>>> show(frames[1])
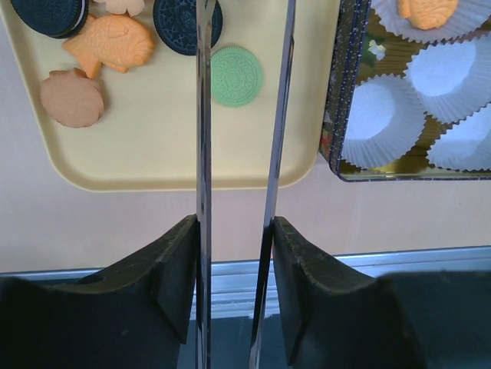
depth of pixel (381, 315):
39mm.
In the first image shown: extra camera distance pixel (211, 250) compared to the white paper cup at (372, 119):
76mm.
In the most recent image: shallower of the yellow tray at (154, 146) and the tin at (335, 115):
The tin.
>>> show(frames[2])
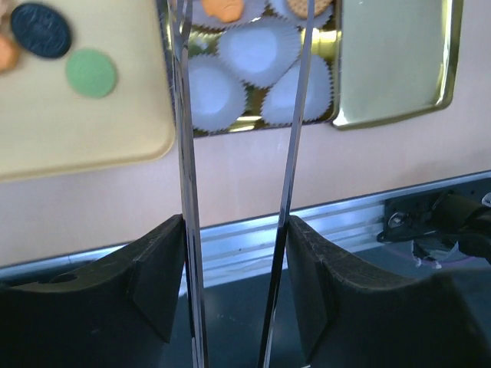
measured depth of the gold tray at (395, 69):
368mm.
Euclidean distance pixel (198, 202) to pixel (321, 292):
301mm.
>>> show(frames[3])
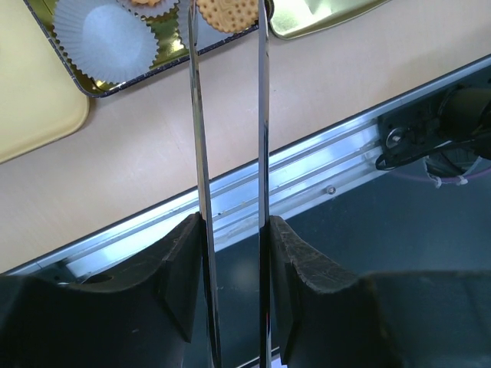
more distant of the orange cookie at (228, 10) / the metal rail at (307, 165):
The metal rail.
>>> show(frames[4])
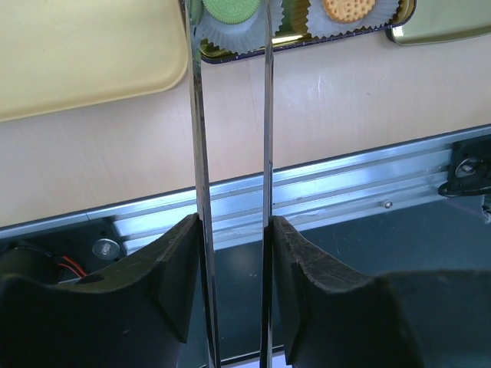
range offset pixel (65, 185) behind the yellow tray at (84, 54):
56mm.
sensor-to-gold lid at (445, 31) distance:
285mm.
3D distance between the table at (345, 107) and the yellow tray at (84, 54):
249mm.
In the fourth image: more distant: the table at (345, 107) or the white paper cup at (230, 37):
The table.
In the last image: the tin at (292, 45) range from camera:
243mm.
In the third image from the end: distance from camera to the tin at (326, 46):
303mm.
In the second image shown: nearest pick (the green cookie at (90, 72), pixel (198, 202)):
The green cookie at (90, 72).
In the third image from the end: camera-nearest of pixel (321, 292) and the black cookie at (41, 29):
Pixel (321, 292).
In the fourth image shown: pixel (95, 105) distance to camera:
275mm.
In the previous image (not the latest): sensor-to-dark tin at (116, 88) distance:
254mm.
